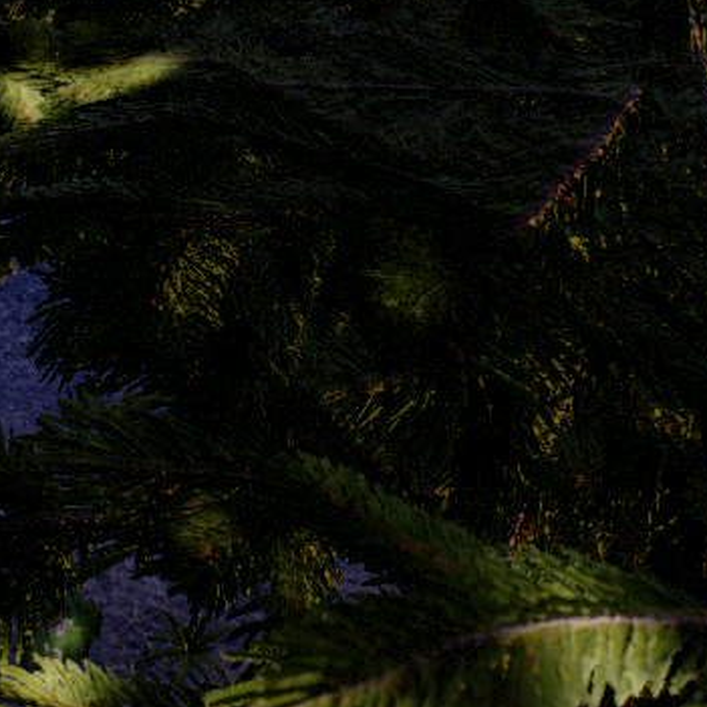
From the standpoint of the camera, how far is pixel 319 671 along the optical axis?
51 centimetres

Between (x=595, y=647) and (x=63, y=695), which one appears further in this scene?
(x=63, y=695)

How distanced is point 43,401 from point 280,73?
2.73 m

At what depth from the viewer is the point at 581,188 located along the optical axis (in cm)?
135

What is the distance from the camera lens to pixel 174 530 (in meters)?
1.27

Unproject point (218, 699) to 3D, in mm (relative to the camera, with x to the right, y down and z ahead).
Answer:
(-97, 233, 472)

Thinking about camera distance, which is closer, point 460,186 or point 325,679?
point 325,679

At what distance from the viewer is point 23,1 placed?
1.53m

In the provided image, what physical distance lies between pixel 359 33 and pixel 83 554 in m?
1.32

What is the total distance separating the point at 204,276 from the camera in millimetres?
811

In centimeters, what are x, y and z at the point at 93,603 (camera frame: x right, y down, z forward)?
(-110, 102, 272)

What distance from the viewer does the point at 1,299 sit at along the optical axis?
3.76 metres

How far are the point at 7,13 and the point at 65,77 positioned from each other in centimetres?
34

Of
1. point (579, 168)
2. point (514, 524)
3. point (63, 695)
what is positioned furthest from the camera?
point (514, 524)

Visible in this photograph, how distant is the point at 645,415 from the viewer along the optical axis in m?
1.66

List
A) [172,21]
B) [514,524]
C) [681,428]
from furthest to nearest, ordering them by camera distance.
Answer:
[514,524] > [681,428] > [172,21]

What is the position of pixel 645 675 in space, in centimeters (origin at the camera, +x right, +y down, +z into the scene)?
(22, 25, 60)

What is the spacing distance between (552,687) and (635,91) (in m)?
1.52

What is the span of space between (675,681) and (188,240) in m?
0.68

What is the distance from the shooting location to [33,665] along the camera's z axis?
7.97ft

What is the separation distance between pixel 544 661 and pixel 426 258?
58cm

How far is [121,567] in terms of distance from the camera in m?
3.01
